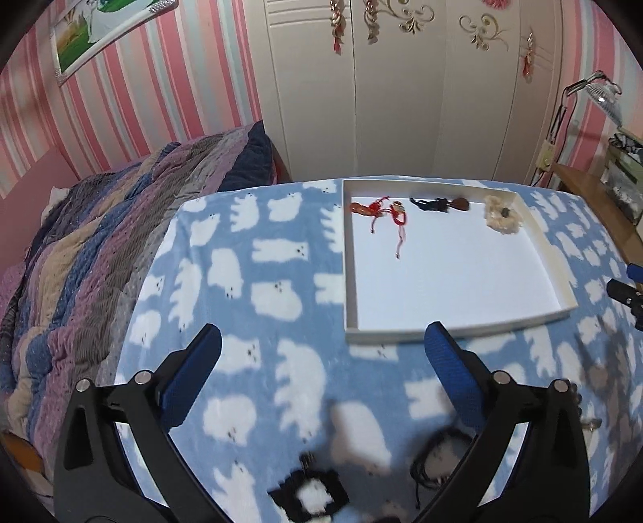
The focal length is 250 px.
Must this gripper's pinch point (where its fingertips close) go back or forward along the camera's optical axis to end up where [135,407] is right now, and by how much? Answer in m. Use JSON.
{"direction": "back", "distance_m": 0.083}

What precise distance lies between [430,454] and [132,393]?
238 millimetres

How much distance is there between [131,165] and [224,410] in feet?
5.738

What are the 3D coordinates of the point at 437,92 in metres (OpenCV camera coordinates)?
(0.507, -0.713, 0.820)

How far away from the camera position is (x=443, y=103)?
85.3 cm

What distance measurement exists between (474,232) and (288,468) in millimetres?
384

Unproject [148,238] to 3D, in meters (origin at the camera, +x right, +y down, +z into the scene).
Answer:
(-0.567, -0.059, 0.675)

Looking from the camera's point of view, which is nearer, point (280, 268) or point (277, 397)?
point (277, 397)

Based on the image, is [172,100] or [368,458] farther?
[172,100]

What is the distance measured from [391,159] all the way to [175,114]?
58.50 inches

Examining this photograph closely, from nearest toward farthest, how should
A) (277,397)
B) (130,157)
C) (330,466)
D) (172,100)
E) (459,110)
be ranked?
(330,466), (277,397), (459,110), (172,100), (130,157)

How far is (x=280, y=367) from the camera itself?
0.749ft

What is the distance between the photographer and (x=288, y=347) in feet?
0.792

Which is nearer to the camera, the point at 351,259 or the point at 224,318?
the point at 224,318

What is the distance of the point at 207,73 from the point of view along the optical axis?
114.2 cm

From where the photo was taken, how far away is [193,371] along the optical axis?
0.256 ft

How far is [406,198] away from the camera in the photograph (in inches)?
14.86

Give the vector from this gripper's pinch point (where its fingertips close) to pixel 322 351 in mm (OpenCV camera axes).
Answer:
(2, 60, 107)

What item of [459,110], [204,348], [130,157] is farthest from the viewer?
[130,157]

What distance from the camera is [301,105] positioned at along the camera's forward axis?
0.893m

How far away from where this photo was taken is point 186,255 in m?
0.330

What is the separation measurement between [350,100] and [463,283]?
2.984 ft

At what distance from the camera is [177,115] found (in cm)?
132.8

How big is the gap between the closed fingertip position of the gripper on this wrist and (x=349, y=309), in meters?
0.135

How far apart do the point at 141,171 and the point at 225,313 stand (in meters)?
1.283

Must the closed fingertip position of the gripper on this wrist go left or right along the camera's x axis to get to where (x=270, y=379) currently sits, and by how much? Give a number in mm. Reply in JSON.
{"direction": "left", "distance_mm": 49}

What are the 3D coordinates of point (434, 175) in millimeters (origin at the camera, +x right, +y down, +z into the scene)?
(589, -422, 1149)
